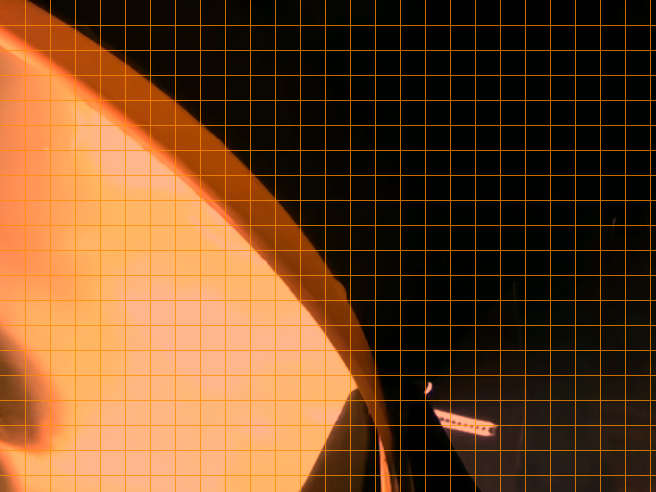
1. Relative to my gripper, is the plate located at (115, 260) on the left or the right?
From what I can see, left.
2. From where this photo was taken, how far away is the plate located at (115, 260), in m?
0.098 m from the camera.
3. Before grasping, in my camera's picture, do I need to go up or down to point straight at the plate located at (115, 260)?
Up, in the camera frame.
